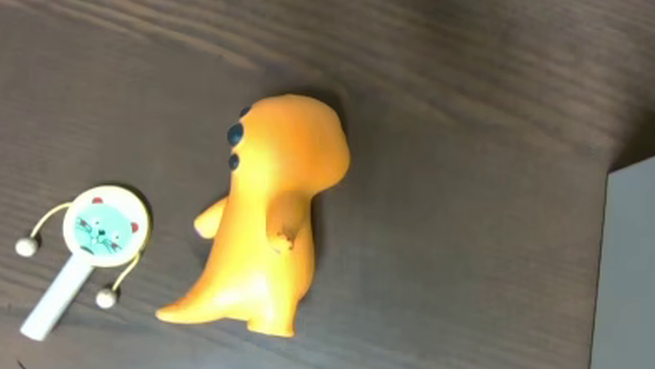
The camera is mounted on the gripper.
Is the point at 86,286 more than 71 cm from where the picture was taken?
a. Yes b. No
b.

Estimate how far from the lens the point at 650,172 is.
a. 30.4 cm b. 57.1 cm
a.

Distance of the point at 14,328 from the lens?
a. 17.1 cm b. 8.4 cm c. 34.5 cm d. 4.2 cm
c.

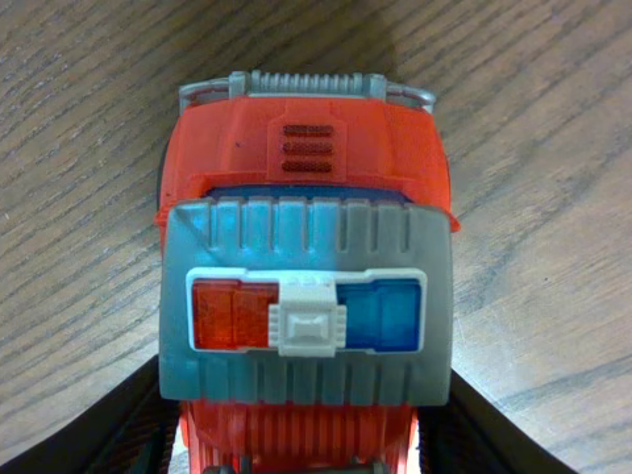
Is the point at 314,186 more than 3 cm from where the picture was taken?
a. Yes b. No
a.

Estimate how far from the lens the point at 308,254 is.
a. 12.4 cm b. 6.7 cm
b.

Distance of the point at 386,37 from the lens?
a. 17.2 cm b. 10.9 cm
b.

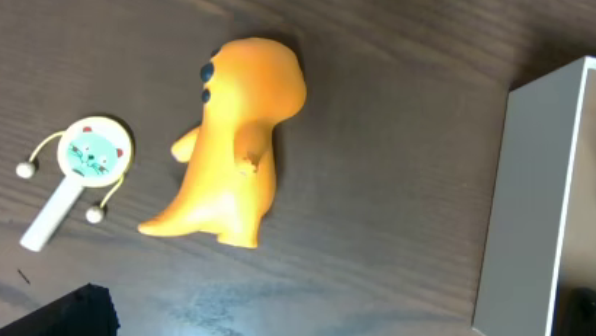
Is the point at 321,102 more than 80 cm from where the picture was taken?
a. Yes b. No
b.

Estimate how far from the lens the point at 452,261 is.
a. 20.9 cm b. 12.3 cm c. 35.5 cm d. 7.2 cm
c.

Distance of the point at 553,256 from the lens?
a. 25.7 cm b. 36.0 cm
a.

